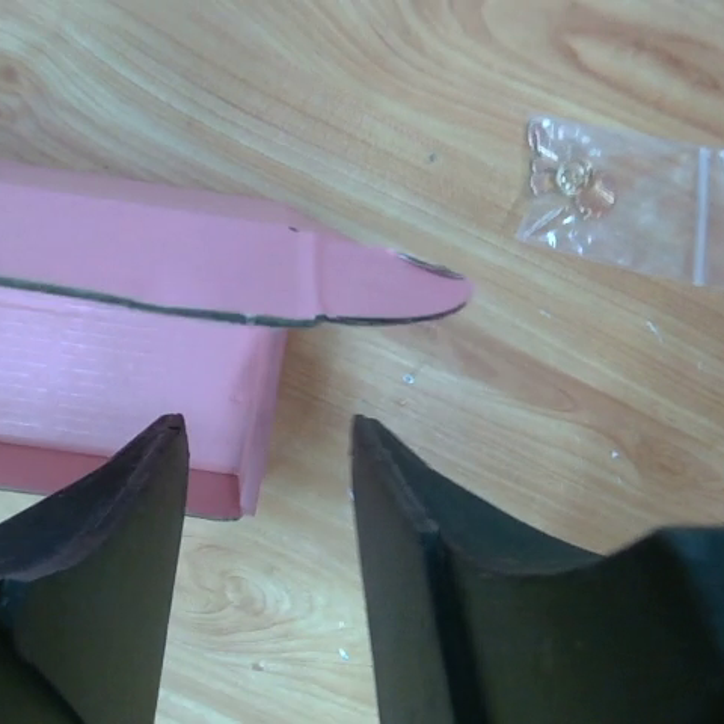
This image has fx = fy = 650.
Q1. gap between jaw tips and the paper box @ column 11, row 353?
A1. approximately 8.7 cm

